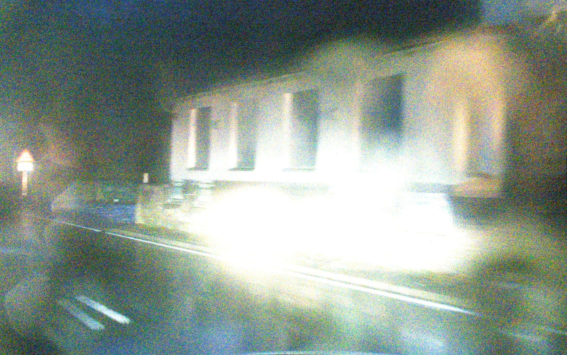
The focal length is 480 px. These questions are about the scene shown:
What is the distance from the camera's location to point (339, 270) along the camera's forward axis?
25.3ft

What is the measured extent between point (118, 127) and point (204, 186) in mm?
22239

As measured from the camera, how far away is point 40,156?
28.7m

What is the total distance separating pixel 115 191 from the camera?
94.7 feet

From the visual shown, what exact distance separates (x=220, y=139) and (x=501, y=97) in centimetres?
801

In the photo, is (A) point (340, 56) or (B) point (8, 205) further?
(B) point (8, 205)

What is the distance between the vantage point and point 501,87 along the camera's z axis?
9.31 m

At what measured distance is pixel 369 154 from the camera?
1013cm

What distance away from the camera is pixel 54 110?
32.7 m

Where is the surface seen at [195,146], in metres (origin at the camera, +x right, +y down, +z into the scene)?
(-2.99, -0.87, 15.43)

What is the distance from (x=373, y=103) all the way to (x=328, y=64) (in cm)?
135

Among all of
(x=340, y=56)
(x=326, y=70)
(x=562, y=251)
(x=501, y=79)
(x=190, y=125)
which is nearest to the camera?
(x=562, y=251)

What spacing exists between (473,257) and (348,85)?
4839 mm

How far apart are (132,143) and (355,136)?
1024 inches

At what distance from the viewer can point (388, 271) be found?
7.57 metres

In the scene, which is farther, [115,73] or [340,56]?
[115,73]

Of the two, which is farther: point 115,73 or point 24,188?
point 115,73

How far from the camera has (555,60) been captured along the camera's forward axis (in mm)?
8673

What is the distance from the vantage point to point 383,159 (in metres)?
9.85

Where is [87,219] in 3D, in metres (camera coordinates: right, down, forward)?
(-7.75, 1.63, 18.45)

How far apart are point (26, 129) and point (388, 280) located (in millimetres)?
27587

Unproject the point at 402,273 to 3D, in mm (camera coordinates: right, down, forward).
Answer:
(1780, 1469, 7437)

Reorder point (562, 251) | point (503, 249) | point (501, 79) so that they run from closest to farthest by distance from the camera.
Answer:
point (562, 251) → point (503, 249) → point (501, 79)
